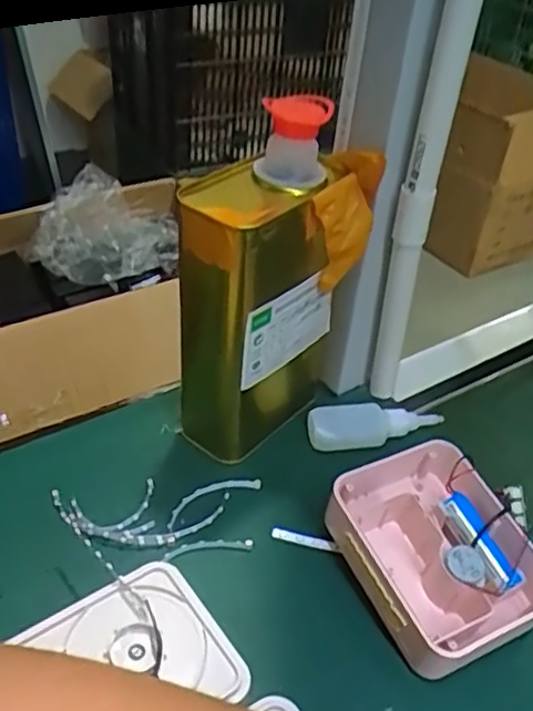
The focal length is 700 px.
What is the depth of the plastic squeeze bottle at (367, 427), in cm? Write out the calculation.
Endpoints: (307, 430), (444, 420)
Physical span ≈ 10.6 cm
Span in the image = √((444 - 307)² + (430 - 420)²) = 137 px
Distance = focal length × physical span / span in the image = 700 × 10.6 / 137 = 54.2 cm
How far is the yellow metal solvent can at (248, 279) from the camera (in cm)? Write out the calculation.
Endpoints: (264, 98), (262, 442)
Physical span ≈ 24.1 cm
Span in the image = √((264 - 262)² + (442 - 98)²) = 344 px
Distance = focal length × physical span / span in the image = 700 × 24.1 / 344 = 49.0 cm
